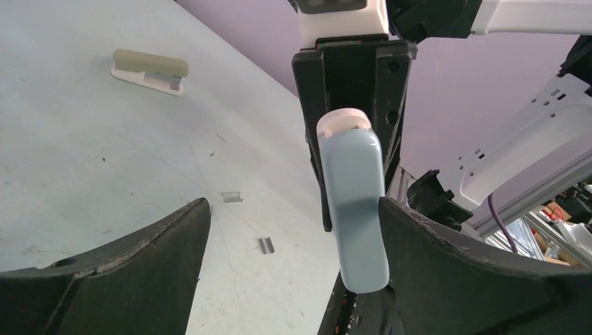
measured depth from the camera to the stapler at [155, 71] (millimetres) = 463
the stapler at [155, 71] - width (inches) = 1.9
